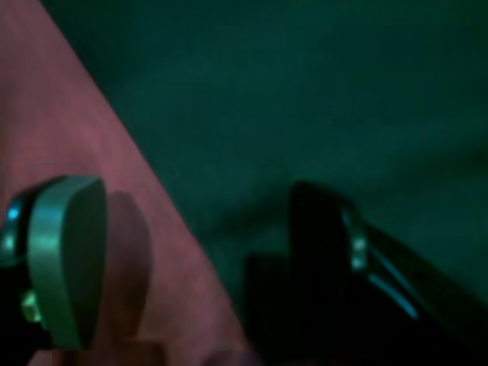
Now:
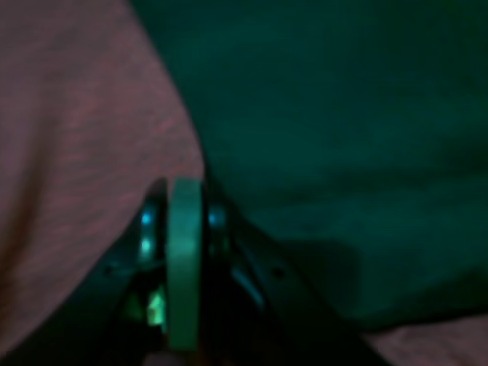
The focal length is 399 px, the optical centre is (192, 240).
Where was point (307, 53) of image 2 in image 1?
[247, 66]
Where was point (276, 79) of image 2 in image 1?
[218, 96]
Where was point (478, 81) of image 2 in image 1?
[429, 74]
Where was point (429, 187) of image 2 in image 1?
[393, 190]
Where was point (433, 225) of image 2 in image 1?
[403, 229]
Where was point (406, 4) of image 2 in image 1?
[343, 6]
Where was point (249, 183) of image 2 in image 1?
[203, 206]
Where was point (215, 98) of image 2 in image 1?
[159, 123]
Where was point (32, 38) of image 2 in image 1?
out of view
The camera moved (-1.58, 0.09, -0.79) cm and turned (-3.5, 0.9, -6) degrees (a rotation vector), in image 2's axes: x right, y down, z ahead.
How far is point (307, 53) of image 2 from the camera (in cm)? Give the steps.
In image 1: (247, 66)
Lens distortion: small
With the camera's turn undone = (247, 66) rotated by (3.5, -0.9, 6) degrees = (262, 43)
Parallax in x = 262 - 307 = -45 px
Pixels from centre = 262 - 192 = 70 px
Depth = (focal length · move right - pixels from centre · move ahead) / parallax = (399 · (-1.58) - 70 · (-0.79)) / (-45) = (-630.42 - (-55.3)) / (-45) = -575.12 / (-45) = 12.8 cm
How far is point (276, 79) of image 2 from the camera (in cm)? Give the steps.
In image 1: (218, 96)
Lens distortion: small
With the camera's turn undone = (218, 96) rotated by (3.5, -0.9, 6) degrees = (229, 71)
Parallax in x = 229 - 276 = -47 px
Pixels from centre = 229 - 192 = 37 px
Depth = (focal length · move right - pixels from centre · move ahead) / parallax = (399 · (-1.58) - 37 · (-0.79)) / (-47) = (-630.42 - (-29.23)) / (-47) = -601.19 / (-47) = 12.8 cm
